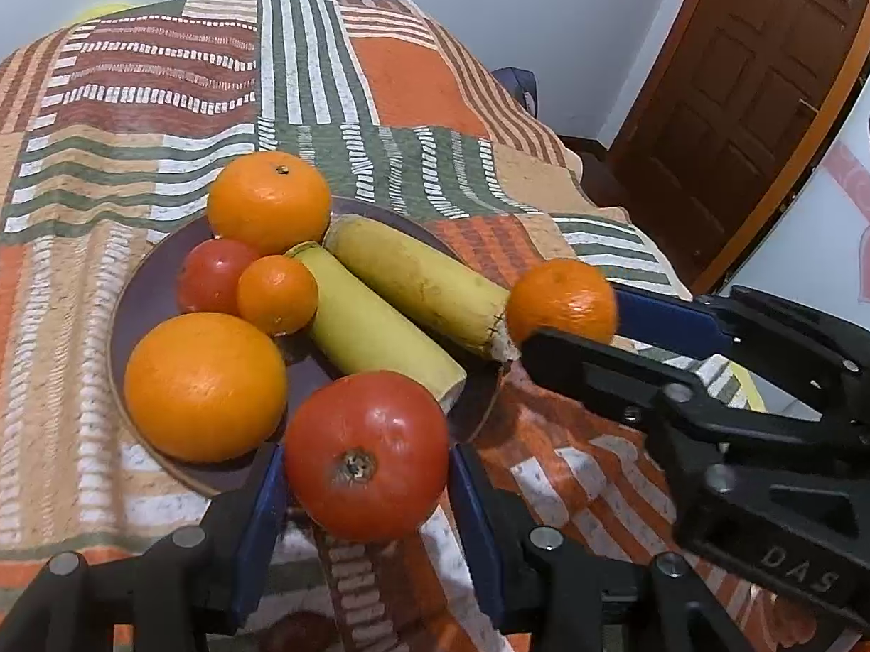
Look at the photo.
1. Would pulling the big orange near 206,388 toward the large red tomato near 367,455 mean dragging it to the left in the image?
No
2. Pushing the big orange near 206,388 in a straight line until it touches the large red tomato near 367,455: which way does the big orange near 206,388 travel in the camera's view, right or left?
Right
3. Adding atmospheric haze in post, where far objects fade toward gray, which of the large red tomato near 367,455 or the small mandarin near 277,295 would fade more toward gray?
The small mandarin
4. To remove the small mandarin near 277,295 from the shot by discarding one half, left or right, which half goes?
Left
5. Once the photo is flipped left to right, which side of the frame holds the dark red fruit near 296,640, right or left?
Right
6. Sweeping the small mandarin near 277,295 farther from the dimpled mandarin near 563,302: fingers go on which side of the small mandarin near 277,295, left or right, in the camera view?
Right
